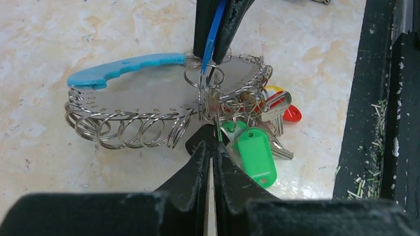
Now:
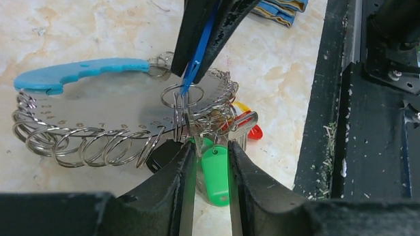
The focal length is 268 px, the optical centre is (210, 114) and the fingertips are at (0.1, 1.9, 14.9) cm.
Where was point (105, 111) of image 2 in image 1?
[141, 99]
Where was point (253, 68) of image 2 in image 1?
[289, 51]
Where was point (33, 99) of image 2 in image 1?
[81, 93]
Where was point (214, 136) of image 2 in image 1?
[247, 119]
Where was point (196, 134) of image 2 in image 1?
[229, 117]
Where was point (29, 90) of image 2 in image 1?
[78, 86]
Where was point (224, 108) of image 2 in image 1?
[252, 89]
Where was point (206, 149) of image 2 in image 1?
[241, 132]
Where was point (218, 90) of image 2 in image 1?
[251, 74]
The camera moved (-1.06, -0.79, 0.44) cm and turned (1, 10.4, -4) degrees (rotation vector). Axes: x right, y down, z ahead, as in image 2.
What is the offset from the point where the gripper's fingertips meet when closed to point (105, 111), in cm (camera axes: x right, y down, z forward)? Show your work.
Same point in image 1: (141, 99)
Lens distortion: small
Without the rotation = (141, 99) rotated by (-1, -10.4, 4) degrees = (87, 96)
Shift in x = 87 - 105 = -18 px
Pixels from centre = 87 - 210 = -123 px
Depth = (focal length * move right - pixels from centre * move ahead) / shift = (268 * (-1.06) - (-123) * 0.44) / (-18) = (-284.08 - (-54.12)) / (-18) = -229.96 / (-18) = 12.8 cm
Right of the camera = (x - centre x) * depth / focal length = (105 - 210) * 12.8 / 268 = -5.0 cm
Down from the camera = (y - centre y) * depth / focal length = (111 - 114) * 12.8 / 268 = -0.1 cm
From the fingertips = (right, down, depth) - fingertips = (-5.0, -0.1, 12.8) - (0.1, 1.9, 14.9) = (-5.1, -2.0, -2.1) cm
If I closed now, would that point be between the fingertips? no
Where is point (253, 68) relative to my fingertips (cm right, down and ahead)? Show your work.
Same point in image 1: (289, 51)
Lens distortion: small
Without the rotation = (289, 51) rotated by (-1, -10.4, 4) degrees = (242, 62)
Shift in x = 242 - 253 = -11 px
Pixels from centre = 242 - 210 = 32 px
Depth = (focal length * move right - pixels from centre * move ahead) / shift = (268 * (-1.06) - 32 * 0.44) / (-11) = (-284.08 - 14.08) / (-11) = -298.16 / (-11) = 27.1 cm
Right of the camera = (x - centre x) * depth / focal length = (253 - 210) * 27.1 / 268 = 4.3 cm
Down from the camera = (y - centre y) * depth / focal length = (68 - 114) * 27.1 / 268 = -4.7 cm
From the fingertips = (right, down, depth) - fingertips = (4.3, -4.7, 27.1) - (0.1, 1.9, 14.9) = (4.2, -6.6, 12.2) cm
If I closed now, would that point be between the fingertips? no
